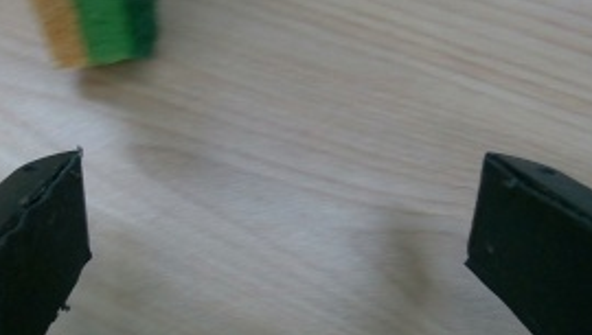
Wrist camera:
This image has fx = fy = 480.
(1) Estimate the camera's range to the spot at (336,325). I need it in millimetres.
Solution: That's 113 mm.
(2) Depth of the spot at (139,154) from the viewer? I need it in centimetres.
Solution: I'd say 11.9 cm.
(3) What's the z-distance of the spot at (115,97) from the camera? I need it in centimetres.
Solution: About 12.3 cm from the camera.
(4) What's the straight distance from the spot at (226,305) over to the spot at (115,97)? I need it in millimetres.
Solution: Best guess: 61 mm.
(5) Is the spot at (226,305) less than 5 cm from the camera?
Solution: No
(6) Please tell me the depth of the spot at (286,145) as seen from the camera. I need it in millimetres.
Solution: Somewhere near 125 mm.
